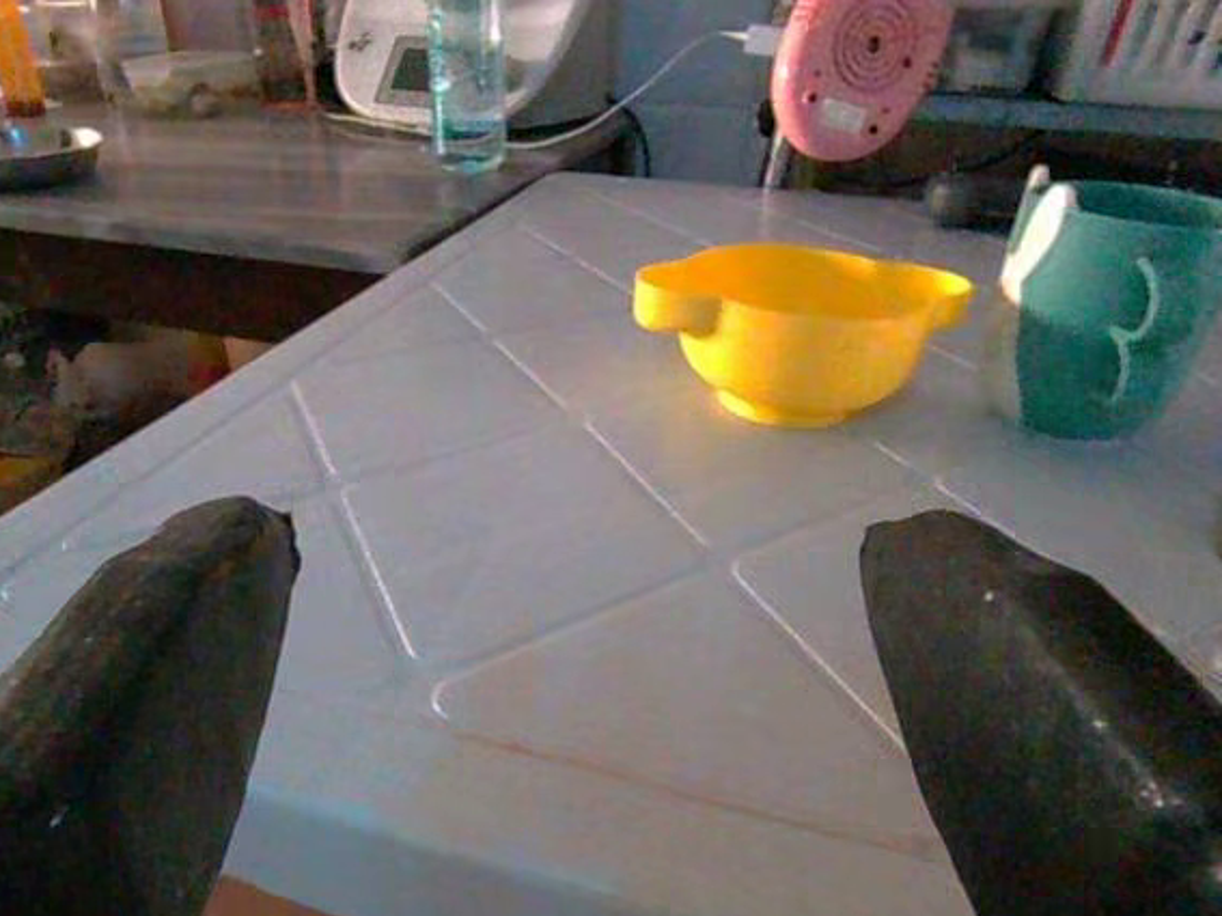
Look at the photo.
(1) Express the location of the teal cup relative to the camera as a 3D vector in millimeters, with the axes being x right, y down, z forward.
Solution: (208, -74, 314)
